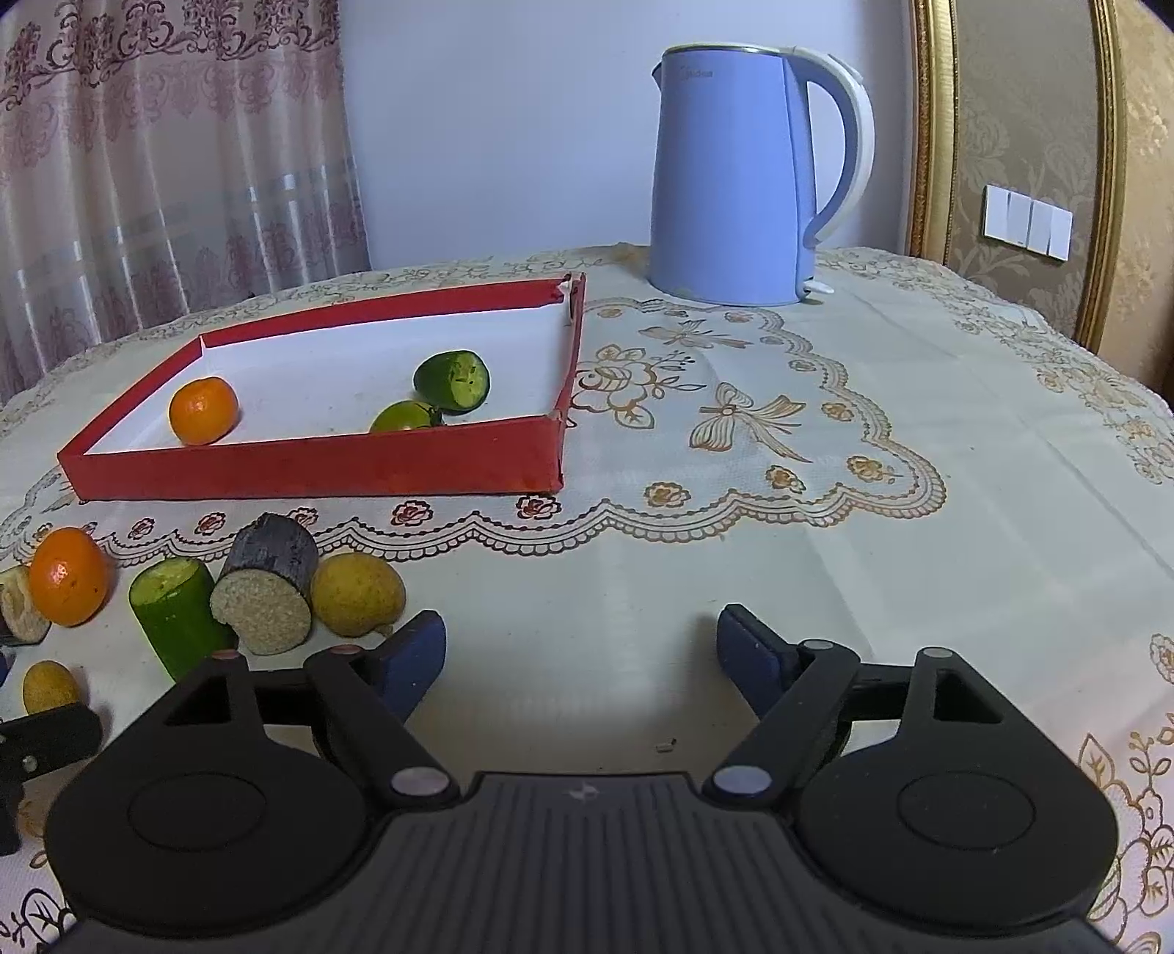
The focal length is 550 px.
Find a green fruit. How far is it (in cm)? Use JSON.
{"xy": [454, 379], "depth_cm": 25.9}
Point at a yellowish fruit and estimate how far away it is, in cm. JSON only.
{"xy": [356, 594], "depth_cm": 15.2}
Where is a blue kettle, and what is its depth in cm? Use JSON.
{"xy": [739, 227], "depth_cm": 38.7}
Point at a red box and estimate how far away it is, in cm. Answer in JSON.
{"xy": [315, 369], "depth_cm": 33.8}
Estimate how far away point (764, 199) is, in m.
0.373
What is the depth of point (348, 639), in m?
0.160
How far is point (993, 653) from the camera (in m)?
0.137
